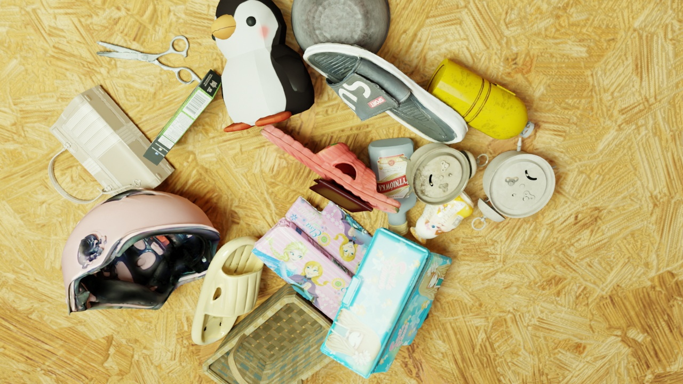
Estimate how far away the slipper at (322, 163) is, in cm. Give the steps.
Edge pixels: (264, 126), (399, 206)
Real span parallel to the image plane ≈ 24.2 cm
Span in pixels = √((399 − 264)² + (206 − 126)²) = 157 px
Focal length ≈ 490 px
Depth = focal length × real span ÷ span in pixels = 490 × 24.2 ÷ 157 = 75.5 cm
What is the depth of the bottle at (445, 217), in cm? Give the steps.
Edge pixels: (410, 231), (472, 201)
Real span parallel to the image plane ≈ 11.3 cm
Span in pixels = √((472 − 410)² + (231 − 201)²) = 69 px
Depth = focal length × real span ÷ span in pixels = 490 × 11.3 ÷ 69 = 80.2 cm
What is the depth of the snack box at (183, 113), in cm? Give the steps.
Edge pixels: (218, 74), (149, 160)
Real span parallel to the image plane ≈ 16.8 cm
Span in pixels = √((218 − 149)² + (160 − 74)²) = 110 px
Depth = focal length × real span ÷ span in pixels = 490 × 16.8 ÷ 110 = 74.8 cm
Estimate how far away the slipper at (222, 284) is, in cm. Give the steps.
Edge pixels: (243, 237), (217, 340)
Real span parallel to the image plane ≈ 19.0 cm
Span in pixels = √((243 − 217)² + (340 − 237)²) = 106 px
Depth = focal length × real span ÷ span in pixels = 490 × 19.0 ÷ 106 = 87.8 cm
